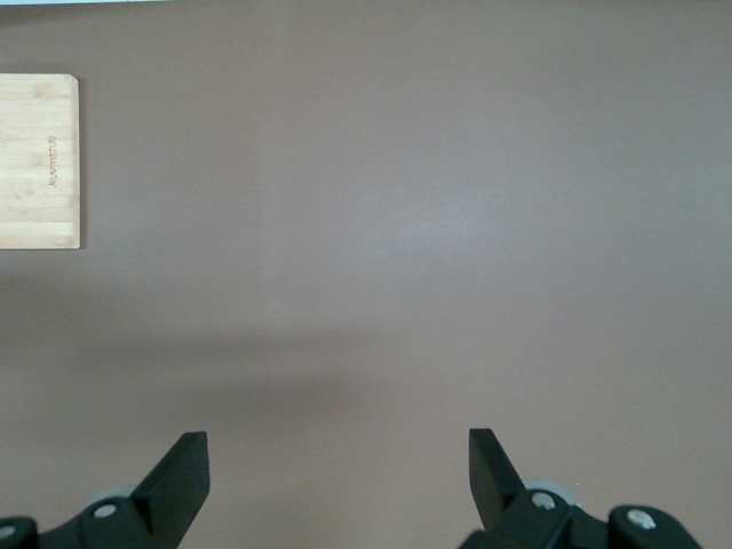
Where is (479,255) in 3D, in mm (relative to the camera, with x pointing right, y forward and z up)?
(155, 621, 29)

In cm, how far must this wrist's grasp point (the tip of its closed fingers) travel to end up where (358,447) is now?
49.9

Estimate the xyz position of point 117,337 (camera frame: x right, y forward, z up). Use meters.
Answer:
(-0.359, 0.627, -0.088)

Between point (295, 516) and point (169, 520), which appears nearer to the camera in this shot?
point (169, 520)

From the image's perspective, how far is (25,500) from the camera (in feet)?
2.079

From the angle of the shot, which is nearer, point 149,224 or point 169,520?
point 169,520

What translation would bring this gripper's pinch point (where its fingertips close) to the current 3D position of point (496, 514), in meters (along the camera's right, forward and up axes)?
(0.046, -0.043, -0.006)

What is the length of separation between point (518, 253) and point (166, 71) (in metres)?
0.558

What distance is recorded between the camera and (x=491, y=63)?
615 mm

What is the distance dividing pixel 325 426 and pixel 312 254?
244 mm

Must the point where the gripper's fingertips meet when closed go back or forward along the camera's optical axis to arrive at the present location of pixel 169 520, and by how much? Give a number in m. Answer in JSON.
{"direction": "back", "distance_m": 0.040}

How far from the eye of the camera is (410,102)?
617mm

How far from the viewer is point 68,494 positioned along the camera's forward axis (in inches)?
24.92

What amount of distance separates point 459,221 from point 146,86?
47.9 centimetres

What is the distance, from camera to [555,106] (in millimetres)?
615

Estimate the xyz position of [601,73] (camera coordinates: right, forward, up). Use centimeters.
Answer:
(32.5, 61.4, 28.4)

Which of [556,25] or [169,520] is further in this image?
[556,25]

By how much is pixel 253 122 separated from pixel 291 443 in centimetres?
45.6

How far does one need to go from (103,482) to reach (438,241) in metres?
0.592

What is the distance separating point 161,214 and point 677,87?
2.447 feet

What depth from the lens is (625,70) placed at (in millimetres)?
613

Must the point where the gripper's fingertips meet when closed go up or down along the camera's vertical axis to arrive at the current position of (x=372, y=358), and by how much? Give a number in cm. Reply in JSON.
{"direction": "down", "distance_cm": 5.6}

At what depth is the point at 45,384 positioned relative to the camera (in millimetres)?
629

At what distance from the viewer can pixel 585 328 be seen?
62.2cm

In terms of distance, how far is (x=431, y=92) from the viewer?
24.26 inches
